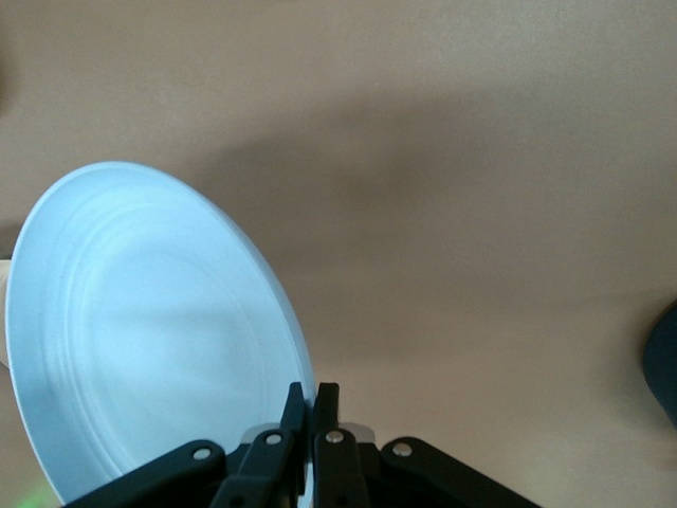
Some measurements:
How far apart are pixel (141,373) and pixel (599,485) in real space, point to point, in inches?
19.2
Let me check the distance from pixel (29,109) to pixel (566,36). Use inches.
19.5
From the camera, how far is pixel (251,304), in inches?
7.0
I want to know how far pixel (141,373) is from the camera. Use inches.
8.4
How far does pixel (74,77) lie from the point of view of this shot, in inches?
15.4
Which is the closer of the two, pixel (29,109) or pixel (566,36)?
pixel (566,36)
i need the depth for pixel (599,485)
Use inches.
17.4
